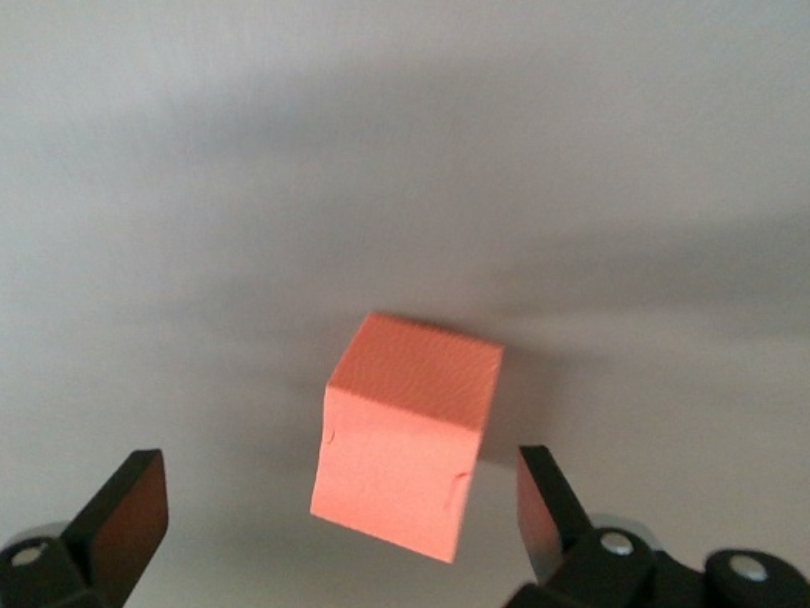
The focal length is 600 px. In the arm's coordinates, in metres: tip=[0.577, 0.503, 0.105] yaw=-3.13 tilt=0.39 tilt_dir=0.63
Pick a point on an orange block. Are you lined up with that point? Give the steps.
Orange block: at (411, 391)
Going straight down, the gripper lands at: (394, 366)
Gap right in the picture ≈ 0.007 m
Gap up in the picture ≈ -0.006 m
Picture right, in the arm's axes = (cos(yaw), sin(yaw)) = (cos(-3.13), sin(-3.13)) = (-1.000, -0.012)
Picture up, in the arm's axes = (-sin(yaw), cos(yaw)) = (0.012, -1.000)
Move = gap right · picture right + gap up · picture up = 0.007 · (-1.000, -0.012) + (-0.006) · (0.012, -1.000) = (-0.007, 0.006) m
Target = tip + move = (0.577, 0.503) + (-0.007, 0.006) = (0.570, 0.509) m
Distance to move = √((-0.007)² + 0.006²) = 0.009 m
Lined up (within 0.02 m)? 0.009 < 0.02, so yes
